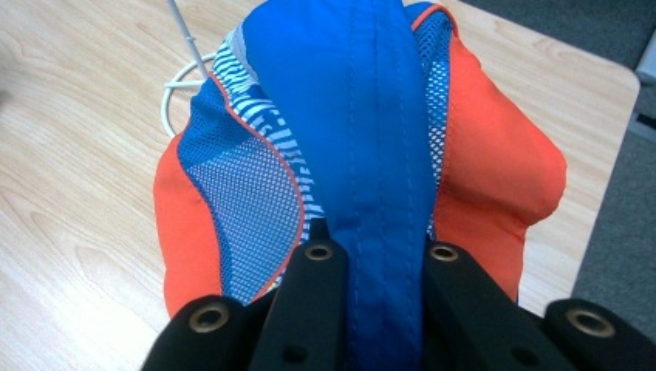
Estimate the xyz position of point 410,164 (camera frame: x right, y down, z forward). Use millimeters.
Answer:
(21, -5, 84)

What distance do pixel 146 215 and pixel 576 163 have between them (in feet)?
1.354

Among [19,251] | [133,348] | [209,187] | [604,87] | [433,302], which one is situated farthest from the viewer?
[604,87]

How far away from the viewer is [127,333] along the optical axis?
266 millimetres

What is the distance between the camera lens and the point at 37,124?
0.347 meters

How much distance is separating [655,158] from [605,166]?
41.19 inches

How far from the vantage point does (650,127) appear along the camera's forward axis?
1094 mm

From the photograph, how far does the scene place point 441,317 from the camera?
0.062 m

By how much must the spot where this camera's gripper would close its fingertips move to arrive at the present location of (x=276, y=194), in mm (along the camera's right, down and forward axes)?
(-28, -3, 15)

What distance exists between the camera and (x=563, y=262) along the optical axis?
0.288m

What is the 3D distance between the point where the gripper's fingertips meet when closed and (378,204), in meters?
0.031

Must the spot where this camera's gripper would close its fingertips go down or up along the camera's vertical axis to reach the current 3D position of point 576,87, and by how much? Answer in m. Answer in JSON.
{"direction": "up", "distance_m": 0.114}

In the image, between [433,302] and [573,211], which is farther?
[573,211]

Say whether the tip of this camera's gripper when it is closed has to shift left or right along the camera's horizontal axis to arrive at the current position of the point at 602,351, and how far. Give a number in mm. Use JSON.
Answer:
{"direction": "right", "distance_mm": 32}

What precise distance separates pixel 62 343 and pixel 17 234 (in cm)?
11.2

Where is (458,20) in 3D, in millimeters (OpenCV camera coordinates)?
(160, -201, 408)

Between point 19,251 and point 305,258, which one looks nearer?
point 305,258

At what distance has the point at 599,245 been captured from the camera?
37.20 inches

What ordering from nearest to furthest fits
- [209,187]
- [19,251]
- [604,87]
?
[209,187]
[19,251]
[604,87]

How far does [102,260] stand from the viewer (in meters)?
0.289

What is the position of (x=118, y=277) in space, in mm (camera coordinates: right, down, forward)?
(-177, 78, 283)

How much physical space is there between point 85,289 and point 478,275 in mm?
322

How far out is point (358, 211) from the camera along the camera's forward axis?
82mm

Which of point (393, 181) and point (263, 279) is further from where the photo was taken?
point (263, 279)

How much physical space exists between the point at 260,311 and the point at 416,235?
38mm

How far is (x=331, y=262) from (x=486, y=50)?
40.4 cm

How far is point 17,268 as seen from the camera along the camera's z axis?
0.286 m
